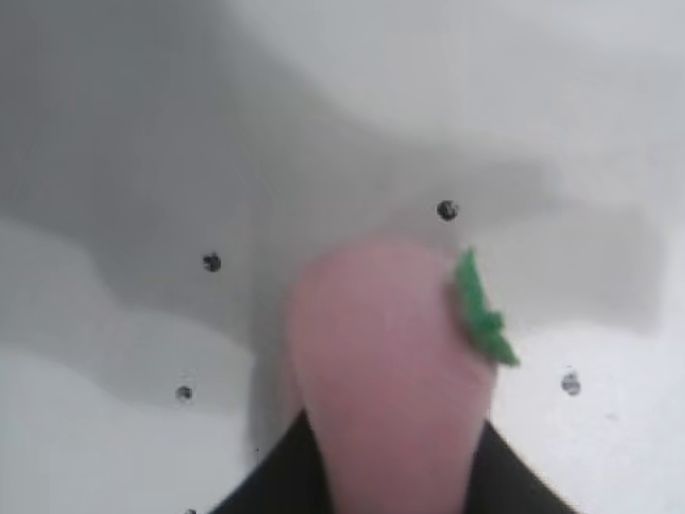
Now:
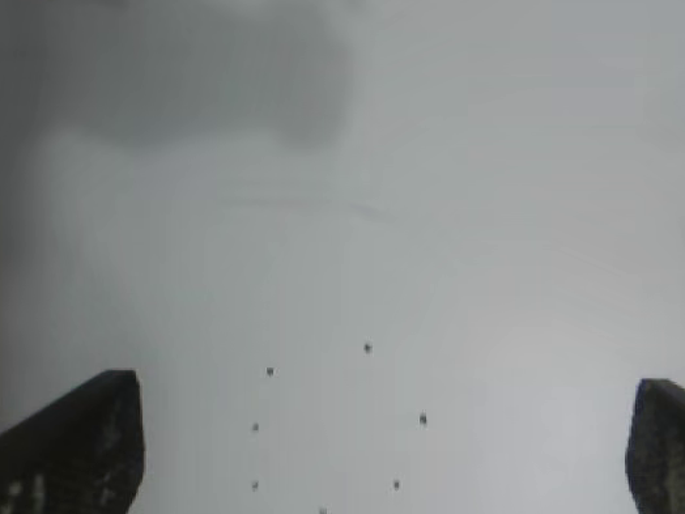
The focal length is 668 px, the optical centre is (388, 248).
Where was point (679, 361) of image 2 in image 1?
out of view
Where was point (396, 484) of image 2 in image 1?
out of view
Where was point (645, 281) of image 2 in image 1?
out of view
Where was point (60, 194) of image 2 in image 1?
out of view
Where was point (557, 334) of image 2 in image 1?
out of view
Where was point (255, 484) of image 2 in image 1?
out of view
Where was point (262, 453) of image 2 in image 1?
out of view
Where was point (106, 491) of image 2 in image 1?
on the gripper
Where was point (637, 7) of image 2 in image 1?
out of view
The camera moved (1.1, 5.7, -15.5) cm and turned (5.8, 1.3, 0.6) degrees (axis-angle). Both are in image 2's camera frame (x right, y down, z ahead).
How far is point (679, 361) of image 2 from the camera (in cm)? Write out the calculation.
In image 1: out of view, so can't triangulate
Estimated depth ≈ 33.9 cm
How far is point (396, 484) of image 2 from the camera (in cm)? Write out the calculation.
In image 1: out of view, so can't triangulate
Estimated depth ≈ 34.2 cm
